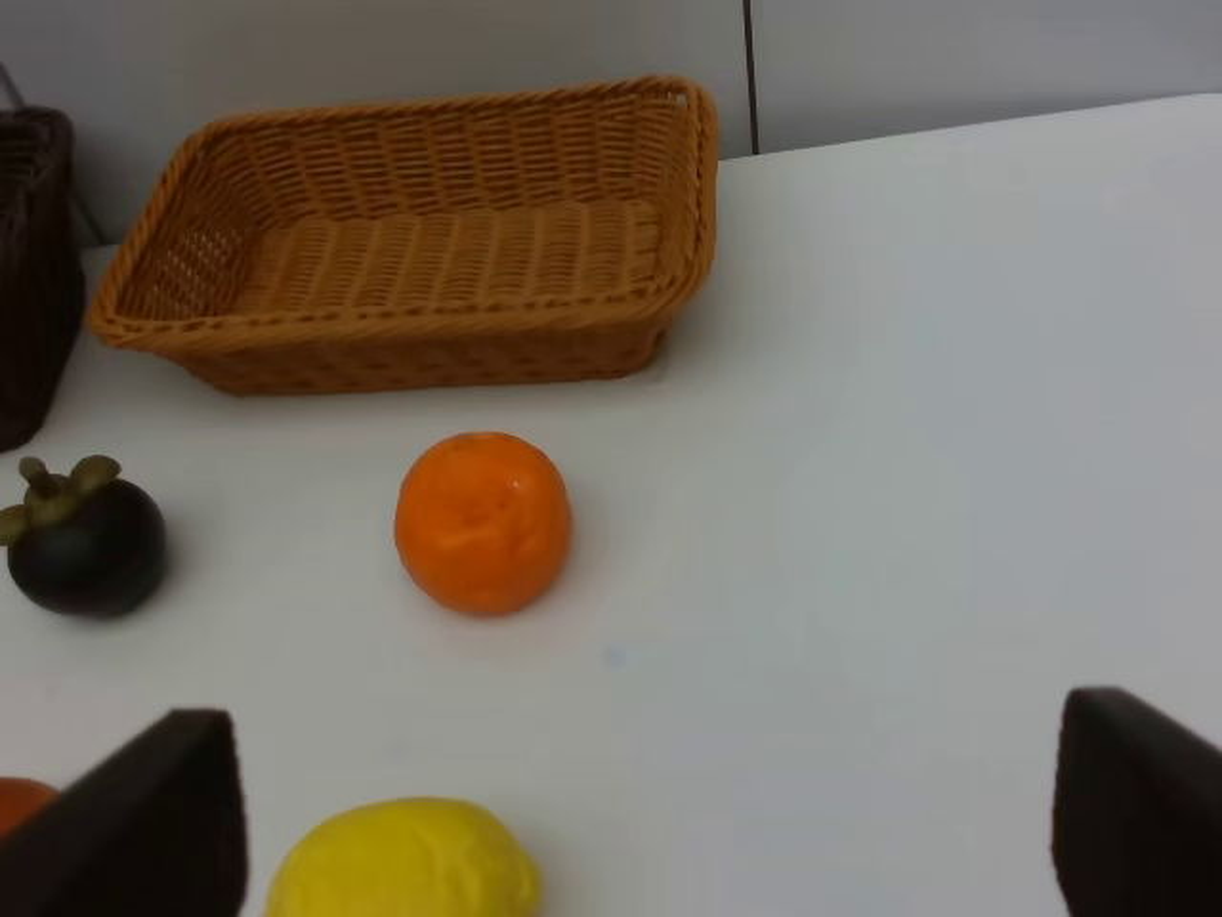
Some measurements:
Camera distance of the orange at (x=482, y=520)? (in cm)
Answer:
44.5 centimeters.
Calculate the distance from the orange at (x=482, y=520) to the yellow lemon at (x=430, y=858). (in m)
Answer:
0.138 meters.
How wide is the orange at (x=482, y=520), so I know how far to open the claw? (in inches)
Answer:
2.7 inches.
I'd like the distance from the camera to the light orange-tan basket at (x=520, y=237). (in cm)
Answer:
64.6 centimeters.
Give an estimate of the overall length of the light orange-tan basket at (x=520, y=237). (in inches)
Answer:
11.2 inches.
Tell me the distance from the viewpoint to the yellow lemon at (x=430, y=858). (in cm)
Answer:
34.5 centimeters.
